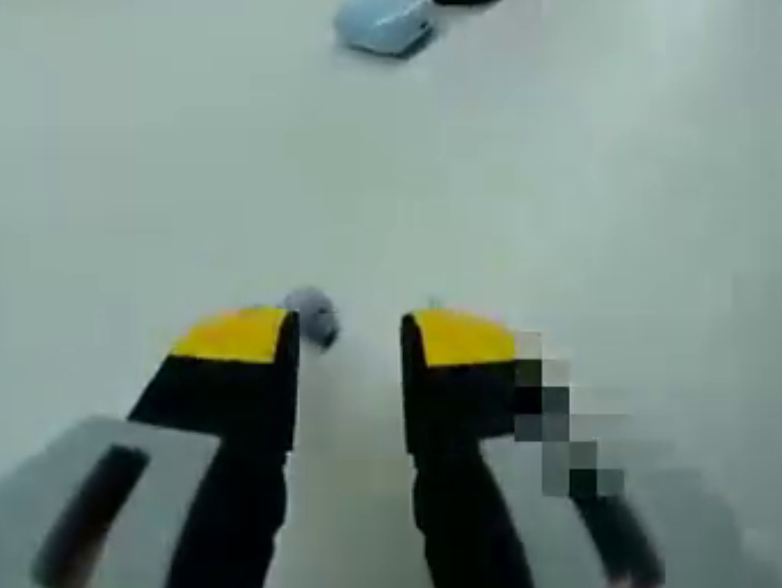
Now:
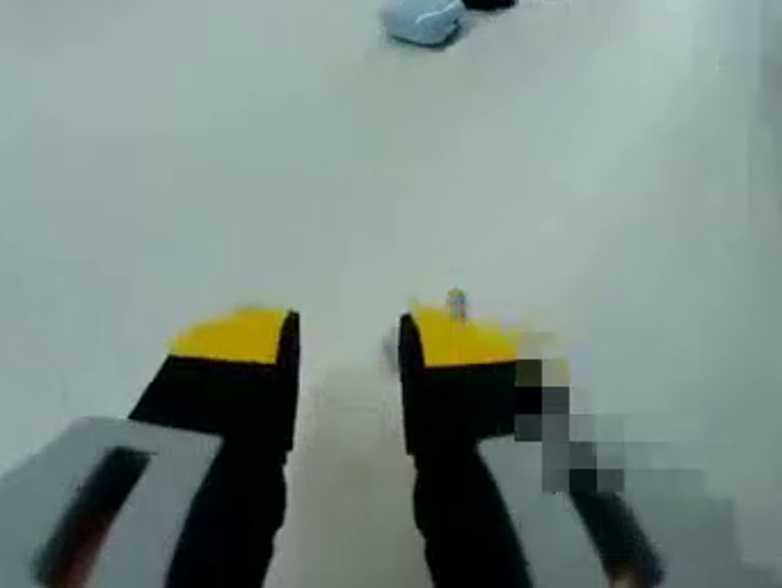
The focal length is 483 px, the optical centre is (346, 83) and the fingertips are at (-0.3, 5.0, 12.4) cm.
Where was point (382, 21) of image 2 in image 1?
[340, 28]
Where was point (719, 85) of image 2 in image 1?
[728, 79]
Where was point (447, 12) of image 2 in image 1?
[411, 13]
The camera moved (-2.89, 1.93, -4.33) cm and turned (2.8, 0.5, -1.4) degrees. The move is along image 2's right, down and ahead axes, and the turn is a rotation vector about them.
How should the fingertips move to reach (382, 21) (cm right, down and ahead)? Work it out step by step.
In image 1: (340, 28)
Lens distortion: small
With the camera's turn undone = (340, 28) rotated by (-2.8, -0.5, 1.4) degrees = (337, 52)
Parallax in x = 337 - 382 = -45 px
Pixels from centre = 337 - 346 = -9 px
Depth = (focal length · move right - pixels from centre · move ahead) / parallax = (483 · (-2.89) - (-9) · (-4.33)) / (-45) = (-1395.87 - 38.97) / (-45) = -1434.84 / (-45) = 31.9 cm
Right of the camera = (x - centre x) · depth / focal length = (382 - 346) · 31.9 / 483 = 2.4 cm
Down from the camera = (y - centre y) · depth / focal length = (21 - 83) · 31.9 / 483 = -4.1 cm
From the fingertips = (right, down, depth) - fingertips = (2.4, -4.1, 31.9) - (-0.3, 5.0, 12.4) = (2.7, -9.1, 19.5) cm
Is that point where the fingertips would close? no
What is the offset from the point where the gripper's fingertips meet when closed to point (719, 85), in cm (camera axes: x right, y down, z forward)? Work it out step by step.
In image 1: (728, 79)
Lens distortion: too large to triangulate
Depth ≈ 23.1 cm
Right of the camera ≈ 22.8 cm
Down from the camera ≈ 0.1 cm
From the fingertips = (right, down, depth) - fingertips = (22.8, 0.1, 23.1) - (-0.3, 5.0, 12.4) = (23.1, -4.9, 10.7) cm
Is that point where the fingertips would close? no
